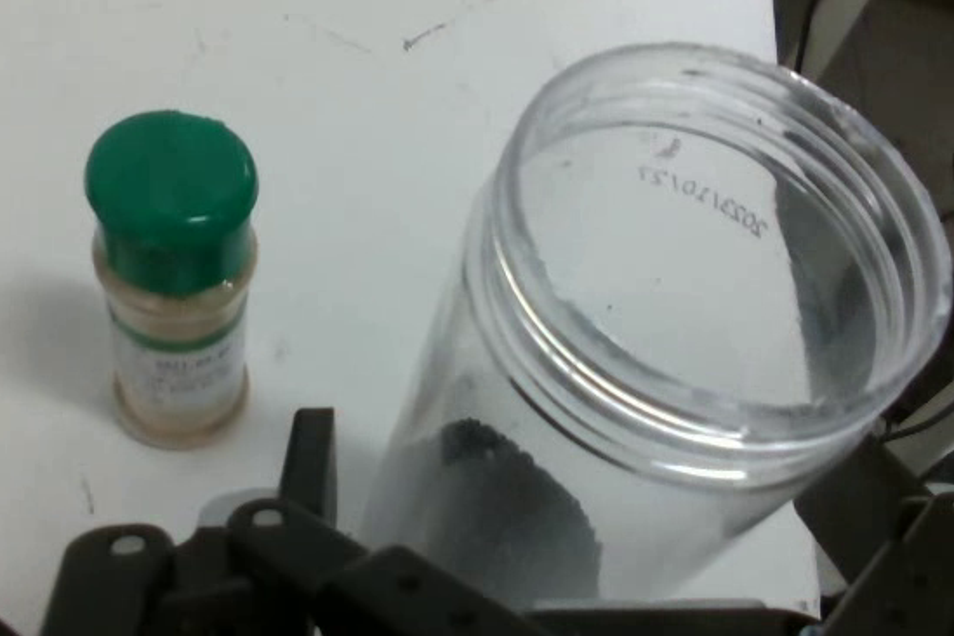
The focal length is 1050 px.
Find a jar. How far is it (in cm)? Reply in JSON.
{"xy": [169, 172], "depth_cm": 22.2}
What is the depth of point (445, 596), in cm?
11.0
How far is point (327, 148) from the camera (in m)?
0.363
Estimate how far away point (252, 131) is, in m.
0.363
